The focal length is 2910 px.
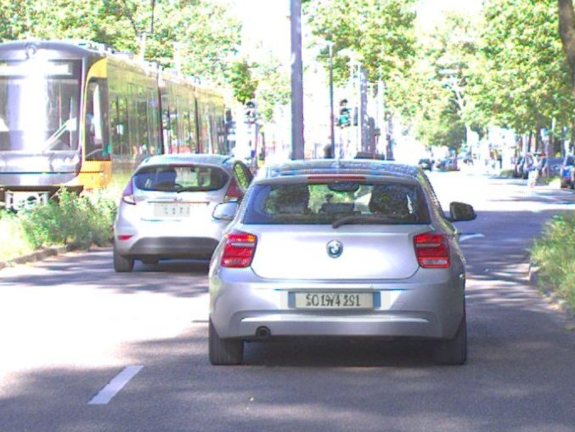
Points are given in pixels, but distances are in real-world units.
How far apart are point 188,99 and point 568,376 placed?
48.4 m

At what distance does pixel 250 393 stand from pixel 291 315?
58cm

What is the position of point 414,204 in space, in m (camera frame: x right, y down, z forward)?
(0.84, -0.08, 19.37)

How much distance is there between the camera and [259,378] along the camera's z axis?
19376mm

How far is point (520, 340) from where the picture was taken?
23.4 meters

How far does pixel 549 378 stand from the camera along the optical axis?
19378 millimetres

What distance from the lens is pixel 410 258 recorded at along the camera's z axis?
18.8 meters

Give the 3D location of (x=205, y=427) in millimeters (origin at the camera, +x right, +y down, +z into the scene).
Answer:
(-446, 1152, 16057)

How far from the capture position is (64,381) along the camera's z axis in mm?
19224

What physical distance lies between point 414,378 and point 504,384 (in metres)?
0.68

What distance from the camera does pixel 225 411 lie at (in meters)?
17.1

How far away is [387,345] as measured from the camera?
1877 cm

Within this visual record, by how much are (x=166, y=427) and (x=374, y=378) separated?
3.56 metres

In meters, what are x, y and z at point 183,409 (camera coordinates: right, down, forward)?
(-0.62, 1.14, 17.27)

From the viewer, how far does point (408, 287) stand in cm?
1880

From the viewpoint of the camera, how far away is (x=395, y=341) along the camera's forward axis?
61.6 ft
